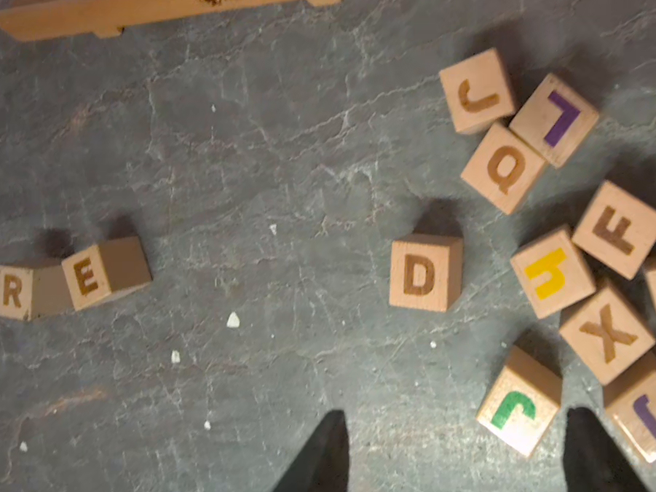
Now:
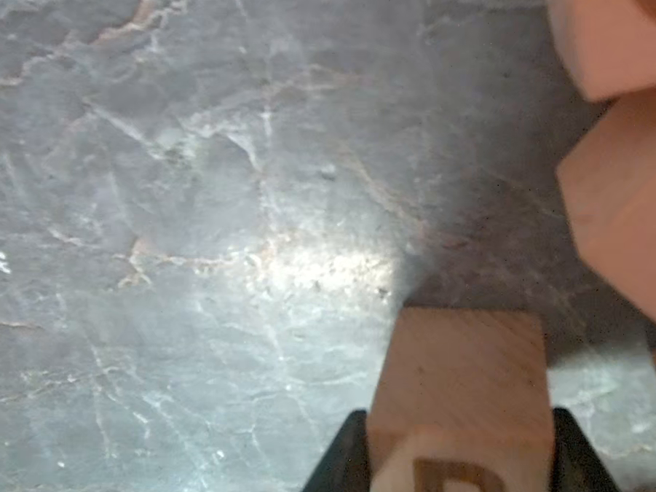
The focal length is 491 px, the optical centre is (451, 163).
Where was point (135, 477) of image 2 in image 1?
[303, 341]
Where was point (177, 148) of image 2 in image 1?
[345, 177]
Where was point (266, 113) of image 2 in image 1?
[376, 162]
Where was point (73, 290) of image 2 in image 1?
[297, 240]
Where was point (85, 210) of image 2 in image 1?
[309, 204]
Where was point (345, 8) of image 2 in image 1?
[403, 125]
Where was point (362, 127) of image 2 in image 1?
[407, 164]
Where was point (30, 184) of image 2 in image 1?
[292, 195]
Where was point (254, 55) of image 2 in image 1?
[374, 143]
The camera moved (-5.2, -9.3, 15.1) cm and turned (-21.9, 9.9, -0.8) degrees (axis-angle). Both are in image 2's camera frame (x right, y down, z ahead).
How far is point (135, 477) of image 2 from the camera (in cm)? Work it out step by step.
In image 1: (303, 341)
Lens distortion: small, but non-square pixels can throw off triangulation
Depth ≈ 13.1 cm
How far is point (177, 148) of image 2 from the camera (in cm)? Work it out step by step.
In image 1: (345, 177)
Lens distortion: small
Without the rotation = (345, 177) rotated by (21.9, -9.9, 0.8) degrees = (241, -26)
Disparity in y = -26 - 148 = -174 px
Pixels from centre = -26 - 163 = -189 px
Depth = (focal length * move down - pixels from centre * move ahead) / disparity = (491 * (-9.3) - (-189) * 15.1) / (-174) = (-4566.3 - (-2853.9)) / (-174) = -1712.4 / (-174) = 9.8 cm
